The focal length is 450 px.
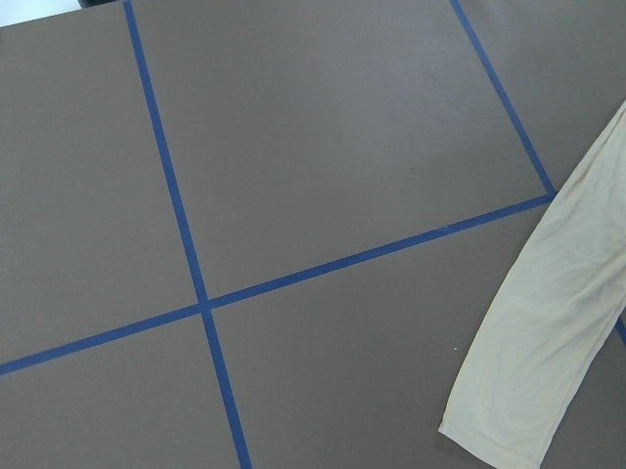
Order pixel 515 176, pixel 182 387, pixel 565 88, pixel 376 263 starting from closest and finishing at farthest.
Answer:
pixel 182 387 < pixel 376 263 < pixel 515 176 < pixel 565 88

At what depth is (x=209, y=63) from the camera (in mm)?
537

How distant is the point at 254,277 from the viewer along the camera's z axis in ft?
1.527

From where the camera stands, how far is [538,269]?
0.482 meters

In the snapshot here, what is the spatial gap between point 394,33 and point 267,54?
160mm

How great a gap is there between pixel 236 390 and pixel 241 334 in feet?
0.171

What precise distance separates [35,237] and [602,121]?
65.1 cm

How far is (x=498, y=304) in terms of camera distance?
47.0 cm

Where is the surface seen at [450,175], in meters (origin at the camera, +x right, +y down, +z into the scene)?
(0.154, -0.070, 0.512)

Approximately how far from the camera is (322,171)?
19.86 inches

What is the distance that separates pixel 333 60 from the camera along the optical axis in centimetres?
54.8

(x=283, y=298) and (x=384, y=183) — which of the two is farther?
(x=384, y=183)

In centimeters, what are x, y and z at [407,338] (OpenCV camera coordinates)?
(9.4, 10.2, 45.6)

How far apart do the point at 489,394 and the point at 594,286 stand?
0.164 metres

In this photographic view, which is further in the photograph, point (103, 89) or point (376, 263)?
point (103, 89)

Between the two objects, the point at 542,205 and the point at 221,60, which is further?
the point at 221,60

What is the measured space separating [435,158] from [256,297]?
253 millimetres

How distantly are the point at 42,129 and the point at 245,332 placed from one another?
1.048 feet

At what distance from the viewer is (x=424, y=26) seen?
0.570 m

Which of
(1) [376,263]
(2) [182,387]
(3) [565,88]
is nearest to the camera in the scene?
(2) [182,387]

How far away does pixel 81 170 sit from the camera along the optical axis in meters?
0.489

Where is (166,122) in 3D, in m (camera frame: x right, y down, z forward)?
(-0.165, -0.129, 0.512)

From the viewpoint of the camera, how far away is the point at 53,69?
522 mm
